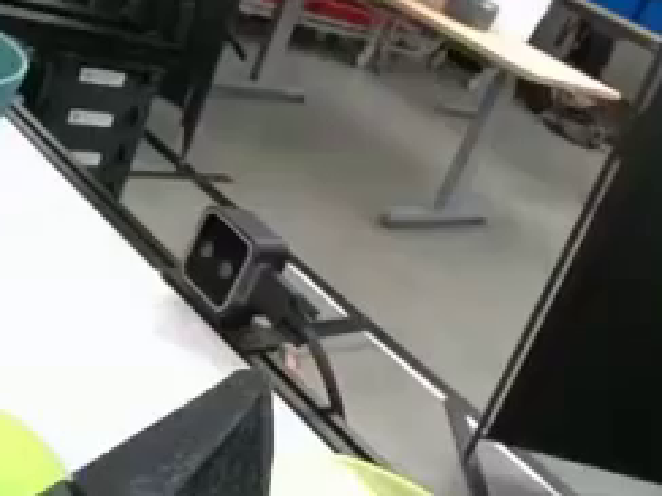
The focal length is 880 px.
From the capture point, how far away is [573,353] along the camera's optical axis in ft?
3.85

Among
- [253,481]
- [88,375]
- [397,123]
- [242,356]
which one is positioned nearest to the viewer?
[253,481]

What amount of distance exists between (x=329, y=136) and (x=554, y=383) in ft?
6.72

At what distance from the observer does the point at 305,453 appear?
395mm

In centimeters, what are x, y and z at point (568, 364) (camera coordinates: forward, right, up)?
(118.0, 32.5, -16.0)

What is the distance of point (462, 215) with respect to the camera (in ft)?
9.51

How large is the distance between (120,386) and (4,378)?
0.165 ft

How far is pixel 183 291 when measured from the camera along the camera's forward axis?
494 millimetres

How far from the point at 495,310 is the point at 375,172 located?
832 mm

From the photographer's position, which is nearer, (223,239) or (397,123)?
(223,239)

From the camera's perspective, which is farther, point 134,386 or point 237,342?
point 237,342

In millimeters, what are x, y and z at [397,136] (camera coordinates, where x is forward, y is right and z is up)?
(3486, 269, 439)

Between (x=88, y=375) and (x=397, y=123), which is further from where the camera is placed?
(x=397, y=123)

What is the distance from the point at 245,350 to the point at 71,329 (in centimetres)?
8.7

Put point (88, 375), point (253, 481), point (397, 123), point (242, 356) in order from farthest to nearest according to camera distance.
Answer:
1. point (397, 123)
2. point (242, 356)
3. point (88, 375)
4. point (253, 481)

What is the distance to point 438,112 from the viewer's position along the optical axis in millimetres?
4156

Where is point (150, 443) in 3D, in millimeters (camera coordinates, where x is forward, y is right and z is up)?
(84, -17, -18)

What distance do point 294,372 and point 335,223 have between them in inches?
77.65

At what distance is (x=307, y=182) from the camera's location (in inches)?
102.53

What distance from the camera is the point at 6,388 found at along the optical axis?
367 millimetres

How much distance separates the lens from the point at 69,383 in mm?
388

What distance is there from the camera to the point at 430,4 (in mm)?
2520

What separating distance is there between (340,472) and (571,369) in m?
0.90
